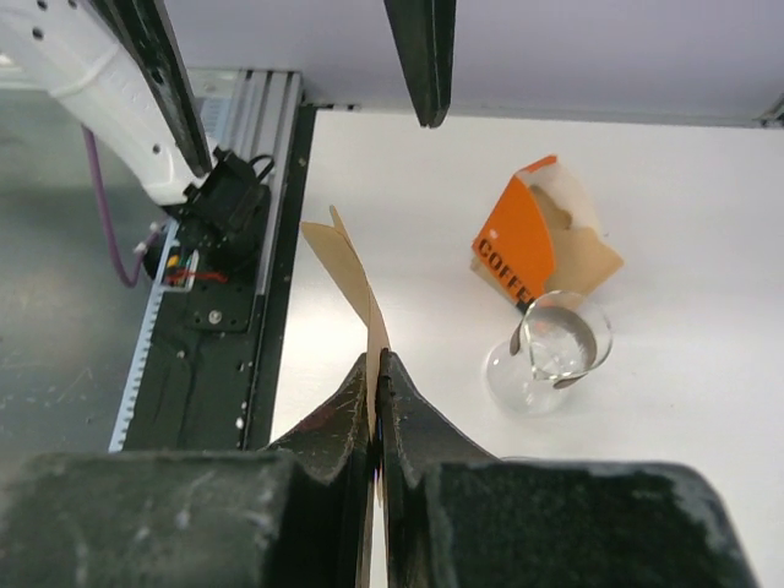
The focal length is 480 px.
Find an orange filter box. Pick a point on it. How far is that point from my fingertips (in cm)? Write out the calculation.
Where the fingertips would meet: at (379, 363), depth ≈ 14.9 cm
Orange filter box: at (540, 244), depth ≈ 46.7 cm
Forward = object depth - fingertip depth = 46.7 - 14.9 = 31.8 cm
Right of the fingertips ≈ 14.9 cm
Down from the fingertips ≈ -7.2 cm
Straight-line distance = √(forward² + right² + down²) = √(31.8² + 14.9² + (-7.2)²) = 35.8 cm
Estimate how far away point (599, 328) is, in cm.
40.7
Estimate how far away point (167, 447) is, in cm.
47.0
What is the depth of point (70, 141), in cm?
63.4
